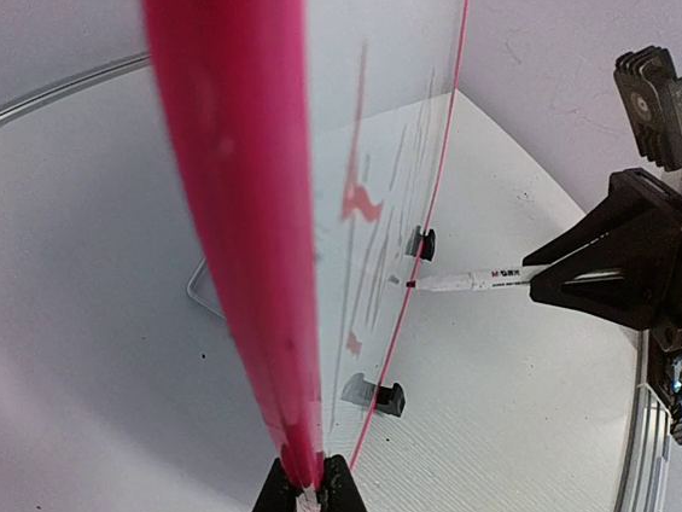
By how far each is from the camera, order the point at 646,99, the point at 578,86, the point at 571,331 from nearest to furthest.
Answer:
1. the point at 646,99
2. the point at 571,331
3. the point at 578,86

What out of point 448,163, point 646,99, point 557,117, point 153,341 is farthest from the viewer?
point 557,117

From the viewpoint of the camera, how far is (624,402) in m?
0.424

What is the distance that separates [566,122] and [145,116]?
632mm

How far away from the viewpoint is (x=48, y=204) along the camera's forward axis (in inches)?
9.95

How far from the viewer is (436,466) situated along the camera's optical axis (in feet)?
0.907

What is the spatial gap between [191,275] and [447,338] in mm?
219

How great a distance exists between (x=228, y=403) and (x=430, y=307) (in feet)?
0.643

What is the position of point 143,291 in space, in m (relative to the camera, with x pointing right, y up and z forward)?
(-0.133, -0.024, 0.255)

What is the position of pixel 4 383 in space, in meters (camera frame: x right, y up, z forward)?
(-0.201, -0.077, 0.180)

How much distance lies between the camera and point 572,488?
31.8 centimetres

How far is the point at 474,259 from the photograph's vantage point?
0.422 meters

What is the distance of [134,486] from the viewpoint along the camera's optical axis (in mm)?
189

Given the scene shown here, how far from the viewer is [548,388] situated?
0.372m

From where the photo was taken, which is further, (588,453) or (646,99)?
(588,453)

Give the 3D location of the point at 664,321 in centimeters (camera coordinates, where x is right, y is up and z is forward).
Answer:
(17.4, -3.4, 17.2)

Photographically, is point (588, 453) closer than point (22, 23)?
No

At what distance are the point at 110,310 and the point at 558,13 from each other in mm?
708

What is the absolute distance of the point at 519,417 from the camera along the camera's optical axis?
336 mm

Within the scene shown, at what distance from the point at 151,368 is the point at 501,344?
12.18 inches

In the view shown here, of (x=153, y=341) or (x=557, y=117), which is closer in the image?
(x=153, y=341)

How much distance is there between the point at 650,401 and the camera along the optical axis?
0.438 m

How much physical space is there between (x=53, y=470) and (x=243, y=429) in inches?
4.77
